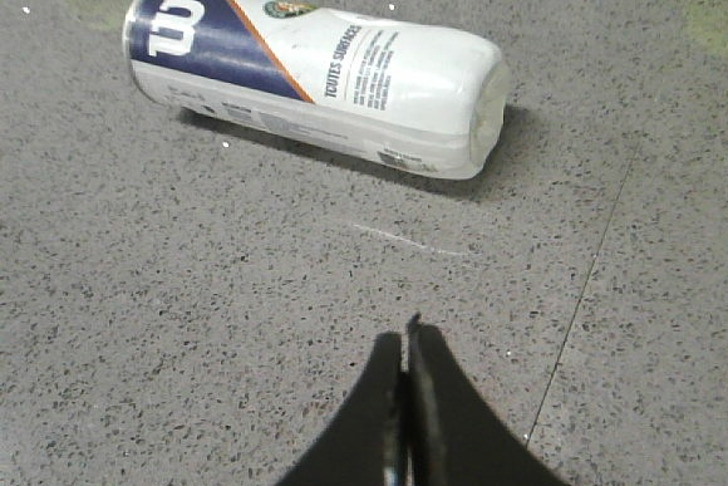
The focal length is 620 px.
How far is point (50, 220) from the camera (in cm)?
35.9
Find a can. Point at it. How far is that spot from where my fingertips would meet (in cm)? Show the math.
Where the fingertips would meet: pixel (413, 376), depth ≈ 11.7 cm
Can: pixel (397, 94), depth ≈ 28.7 cm
Ahead = object depth − fingertip depth = 28.7 − 11.7 = 17.0 cm
Right of the fingertips ≈ -0.3 cm
Down from the fingertips ≈ -8.4 cm
Straight-line distance = √(ahead² + right² + down²) = √(17.0² + (-0.3)² + (-8.4)²) = 19.0 cm
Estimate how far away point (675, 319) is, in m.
0.267
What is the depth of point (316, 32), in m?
0.309
